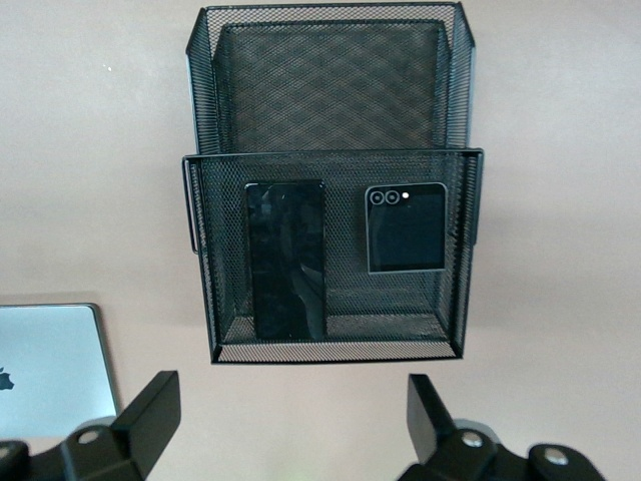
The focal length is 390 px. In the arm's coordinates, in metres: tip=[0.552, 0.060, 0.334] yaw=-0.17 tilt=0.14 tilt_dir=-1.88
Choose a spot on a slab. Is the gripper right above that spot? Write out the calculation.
Slab: at (285, 259)
Spot straight below the gripper: (312, 252)
Gap right in the image ≈ -0.024 m
Gap up in the image ≈ -0.005 m
Image right, in the arm's axes = (cos(yaw), sin(yaw)) = (cos(-0.17), sin(-0.17)) = (0.986, -0.169)
Image up, in the arm's axes = (-sin(yaw), cos(yaw)) = (0.169, 0.986)
Move = gap right × image right + gap up × image up = -0.024 × (0.986, -0.169) + (-0.005) × (0.169, 0.986) = (-0.025, -0.001) m
New position = tip + move = (0.552, 0.060) + (-0.025, -0.001) = (0.527, 0.059) m
Length of the move = √((-0.025)² + (-0.001)²) = 0.025 m
Lined up (within 0.02 m)? 0.025 ≥ 0.02, so no
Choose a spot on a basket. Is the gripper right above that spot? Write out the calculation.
Basket: at (332, 156)
Spot straight below the gripper: (312, 252)
Gap right in the image ≈ 0.019 m
Gap up in the image ≈ 0.086 m
Image right, in the arm's axes = (cos(yaw), sin(yaw)) = (cos(-0.17), sin(-0.17)) = (0.986, -0.169)
Image up, in the arm's axes = (-sin(yaw), cos(yaw)) = (0.169, 0.986)
Move = gap right × image right + gap up × image up = 0.019 × (0.986, -0.169) + 0.086 × (0.169, 0.986) = (0.033, 0.082) m
New position = tip + move = (0.552, 0.060) + (0.033, 0.082) = (0.585, 0.142) m
Length of the move = √(0.033² + 0.082²) = 0.088 m
Lined up (within 0.02 m)? 0.088 ≥ 0.02, so no
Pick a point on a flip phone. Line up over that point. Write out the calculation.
Flip phone: at (407, 227)
Spot straight below the gripper: (312, 252)
Gap right in the image ≈ 0.085 m
Gap up in the image ≈ 0.024 m
Image right, in the arm's axes = (cos(yaw), sin(yaw)) = (cos(-0.17), sin(-0.17)) = (0.986, -0.169)
Image up, in the arm's axes = (-sin(yaw), cos(yaw)) = (0.169, 0.986)
Move = gap right × image right + gap up × image up = 0.085 × (0.986, -0.169) + 0.024 × (0.169, 0.986) = (0.088, 0.009) m
New position = tip + move = (0.552, 0.060) + (0.088, 0.009) = (0.640, 0.069) m
Length of the move = √(0.088² + 0.009²) = 0.088 m
Lined up before moving (within 0.02 m)? 0.088 ≥ 0.02, so no
